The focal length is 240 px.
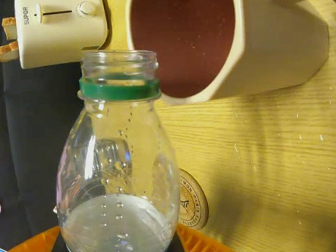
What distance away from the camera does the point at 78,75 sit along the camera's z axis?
27.17 inches

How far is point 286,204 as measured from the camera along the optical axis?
0.20m

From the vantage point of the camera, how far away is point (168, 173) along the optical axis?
10.1 cm

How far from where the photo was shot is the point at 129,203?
0.305 feet

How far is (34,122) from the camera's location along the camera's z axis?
23.80 inches

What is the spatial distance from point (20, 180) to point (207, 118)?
56.2 centimetres

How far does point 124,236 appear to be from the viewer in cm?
9.5

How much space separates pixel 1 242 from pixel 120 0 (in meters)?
0.79

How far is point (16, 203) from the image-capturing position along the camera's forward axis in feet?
1.78

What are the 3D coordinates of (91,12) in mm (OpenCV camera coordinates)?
(-123, -229, 360)

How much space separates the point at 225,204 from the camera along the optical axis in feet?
0.93

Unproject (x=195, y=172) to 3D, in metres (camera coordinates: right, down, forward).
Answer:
(0.041, 0.074, 0.332)

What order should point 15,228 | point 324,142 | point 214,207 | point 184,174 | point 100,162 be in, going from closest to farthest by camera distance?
point 100,162
point 324,142
point 214,207
point 184,174
point 15,228

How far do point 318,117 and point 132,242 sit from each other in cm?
16.6

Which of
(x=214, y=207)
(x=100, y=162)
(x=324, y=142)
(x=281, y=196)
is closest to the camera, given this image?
(x=100, y=162)

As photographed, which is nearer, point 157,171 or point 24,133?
point 157,171

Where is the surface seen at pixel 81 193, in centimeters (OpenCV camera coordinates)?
(-3.5, 3.2, 9.1)

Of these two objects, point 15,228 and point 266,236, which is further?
point 15,228

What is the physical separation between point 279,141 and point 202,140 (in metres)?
0.12

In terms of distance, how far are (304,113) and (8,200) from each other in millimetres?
705

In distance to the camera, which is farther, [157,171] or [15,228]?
[15,228]

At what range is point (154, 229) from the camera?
0.10 m

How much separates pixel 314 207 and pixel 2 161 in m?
0.69
